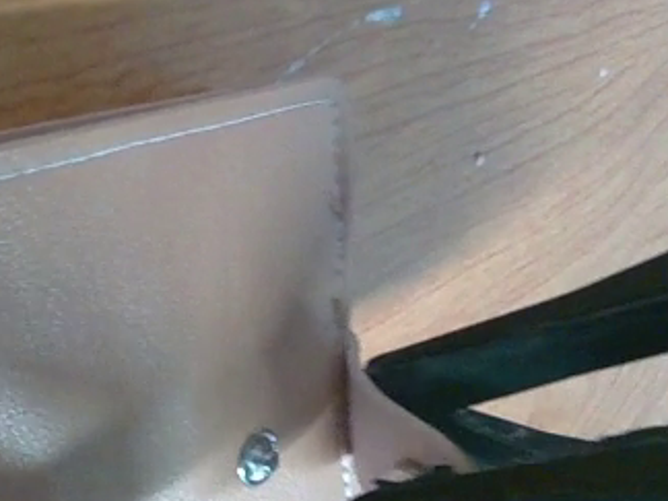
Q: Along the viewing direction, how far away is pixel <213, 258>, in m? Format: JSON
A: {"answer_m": 0.105}
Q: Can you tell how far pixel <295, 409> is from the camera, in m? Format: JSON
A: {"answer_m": 0.124}
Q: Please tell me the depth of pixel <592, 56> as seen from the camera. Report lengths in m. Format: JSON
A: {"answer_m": 0.229}
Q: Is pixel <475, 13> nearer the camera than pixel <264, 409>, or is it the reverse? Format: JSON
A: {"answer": "pixel <264, 409>"}
